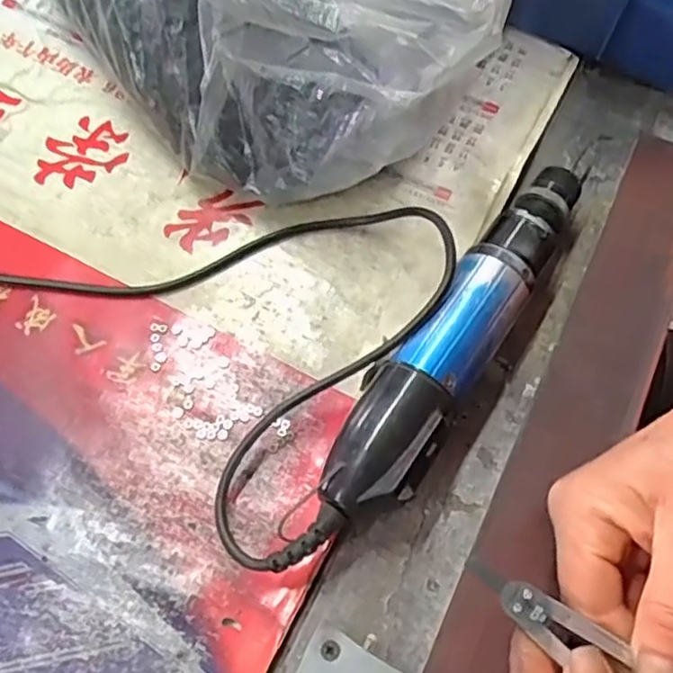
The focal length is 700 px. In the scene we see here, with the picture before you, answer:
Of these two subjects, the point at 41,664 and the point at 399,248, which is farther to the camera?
the point at 399,248

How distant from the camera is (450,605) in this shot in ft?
0.99

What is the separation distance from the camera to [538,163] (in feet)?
1.31

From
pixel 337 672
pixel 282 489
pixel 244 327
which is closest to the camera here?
pixel 337 672

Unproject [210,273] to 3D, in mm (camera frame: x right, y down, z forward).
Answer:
(-65, -33, 363)

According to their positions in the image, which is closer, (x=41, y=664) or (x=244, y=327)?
(x=41, y=664)

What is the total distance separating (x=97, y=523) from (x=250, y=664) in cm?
9.1

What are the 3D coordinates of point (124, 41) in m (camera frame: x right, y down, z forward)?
(-0.112, -0.156, 0.370)

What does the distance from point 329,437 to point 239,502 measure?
0.05 metres

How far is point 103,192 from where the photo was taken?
15.09 inches

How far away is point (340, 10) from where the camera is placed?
0.30 meters

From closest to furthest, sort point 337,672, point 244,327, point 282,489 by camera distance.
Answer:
point 337,672 < point 282,489 < point 244,327

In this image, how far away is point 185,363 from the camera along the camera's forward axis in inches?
13.51

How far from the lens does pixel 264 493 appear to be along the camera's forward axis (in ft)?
1.05

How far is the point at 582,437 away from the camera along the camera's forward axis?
32.7cm

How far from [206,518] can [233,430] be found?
4.2 centimetres

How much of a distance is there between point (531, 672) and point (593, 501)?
2.53 inches

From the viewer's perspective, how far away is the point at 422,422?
296 millimetres

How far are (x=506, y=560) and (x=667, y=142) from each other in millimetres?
261

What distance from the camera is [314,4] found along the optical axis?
1.015ft

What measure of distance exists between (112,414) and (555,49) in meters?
0.34

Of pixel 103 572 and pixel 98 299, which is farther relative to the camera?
pixel 98 299

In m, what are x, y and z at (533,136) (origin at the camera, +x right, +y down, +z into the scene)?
(0.114, -0.116, 0.404)
